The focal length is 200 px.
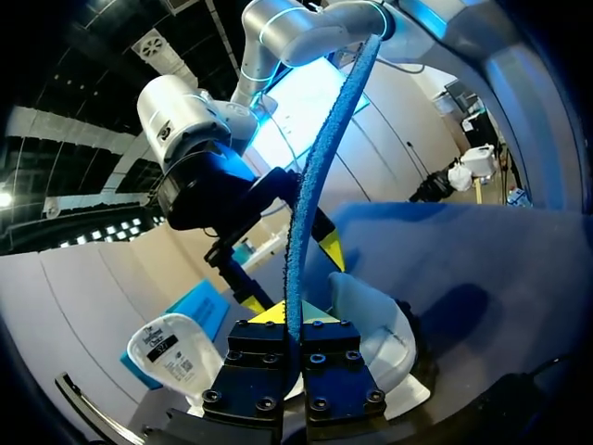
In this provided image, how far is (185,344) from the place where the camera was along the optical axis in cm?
13.2

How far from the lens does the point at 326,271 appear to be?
1.411ft

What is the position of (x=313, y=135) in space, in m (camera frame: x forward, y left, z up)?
(1.508, -0.157, 0.762)

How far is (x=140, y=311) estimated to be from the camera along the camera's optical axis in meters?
1.36

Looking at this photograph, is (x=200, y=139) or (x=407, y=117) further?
(x=407, y=117)

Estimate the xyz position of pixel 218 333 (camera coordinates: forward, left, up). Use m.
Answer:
(0.490, 0.228, -0.316)

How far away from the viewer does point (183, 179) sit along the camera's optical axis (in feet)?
0.38

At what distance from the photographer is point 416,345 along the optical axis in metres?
0.14

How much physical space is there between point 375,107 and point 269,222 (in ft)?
6.21

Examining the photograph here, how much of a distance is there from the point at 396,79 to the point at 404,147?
0.96 meters

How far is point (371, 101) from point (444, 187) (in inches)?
50.92

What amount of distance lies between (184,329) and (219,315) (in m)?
0.51

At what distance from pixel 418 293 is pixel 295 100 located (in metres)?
1.69

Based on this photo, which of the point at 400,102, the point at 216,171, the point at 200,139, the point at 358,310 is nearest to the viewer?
the point at 358,310

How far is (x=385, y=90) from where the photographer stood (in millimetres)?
1775

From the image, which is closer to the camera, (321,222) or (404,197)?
(321,222)

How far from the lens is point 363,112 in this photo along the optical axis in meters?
1.90

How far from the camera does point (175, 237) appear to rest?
256.1cm

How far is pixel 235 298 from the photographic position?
190mm

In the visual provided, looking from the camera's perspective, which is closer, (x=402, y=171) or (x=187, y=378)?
(x=187, y=378)

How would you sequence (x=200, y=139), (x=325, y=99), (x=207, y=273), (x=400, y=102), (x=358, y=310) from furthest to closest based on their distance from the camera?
1. (x=207, y=273)
2. (x=400, y=102)
3. (x=325, y=99)
4. (x=200, y=139)
5. (x=358, y=310)

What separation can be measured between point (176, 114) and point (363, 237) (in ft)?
1.44

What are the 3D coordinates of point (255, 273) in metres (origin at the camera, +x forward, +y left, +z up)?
(0.891, 0.186, -0.220)
